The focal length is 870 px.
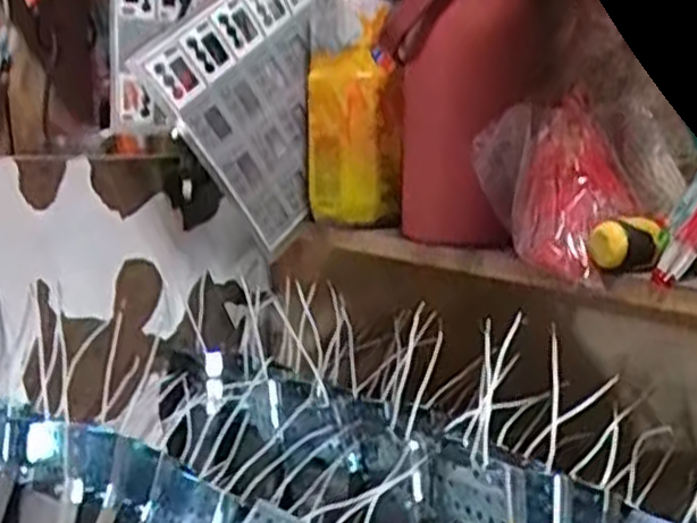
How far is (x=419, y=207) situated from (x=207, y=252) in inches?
7.36

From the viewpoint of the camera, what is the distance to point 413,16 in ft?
1.797

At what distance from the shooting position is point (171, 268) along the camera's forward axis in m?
0.691

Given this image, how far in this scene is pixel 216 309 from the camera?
28.36 inches

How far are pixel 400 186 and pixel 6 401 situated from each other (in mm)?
306

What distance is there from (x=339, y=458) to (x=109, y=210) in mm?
254

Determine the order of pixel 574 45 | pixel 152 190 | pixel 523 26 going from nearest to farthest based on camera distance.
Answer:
pixel 523 26, pixel 574 45, pixel 152 190

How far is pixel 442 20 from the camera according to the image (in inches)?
21.39

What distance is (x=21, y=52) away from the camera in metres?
1.089

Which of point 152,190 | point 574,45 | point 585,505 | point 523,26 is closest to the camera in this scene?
point 585,505

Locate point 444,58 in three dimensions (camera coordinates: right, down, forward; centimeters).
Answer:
(6.1, -12.9, 55.4)

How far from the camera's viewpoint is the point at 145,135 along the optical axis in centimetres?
74.1

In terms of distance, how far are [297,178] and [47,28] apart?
402 mm

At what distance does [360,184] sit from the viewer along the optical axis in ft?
2.119

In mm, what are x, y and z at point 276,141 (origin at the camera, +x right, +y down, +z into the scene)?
(-54, -91, 661)

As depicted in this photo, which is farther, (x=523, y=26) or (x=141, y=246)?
(x=141, y=246)

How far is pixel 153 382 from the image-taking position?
68.7 cm

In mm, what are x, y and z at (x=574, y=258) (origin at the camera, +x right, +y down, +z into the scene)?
(128, -2, 490)

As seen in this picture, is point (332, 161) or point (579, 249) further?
point (332, 161)

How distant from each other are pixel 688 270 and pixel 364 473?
0.236 m

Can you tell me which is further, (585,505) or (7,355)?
(7,355)

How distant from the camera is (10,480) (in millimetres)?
560

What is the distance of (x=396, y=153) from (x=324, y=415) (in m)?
0.206
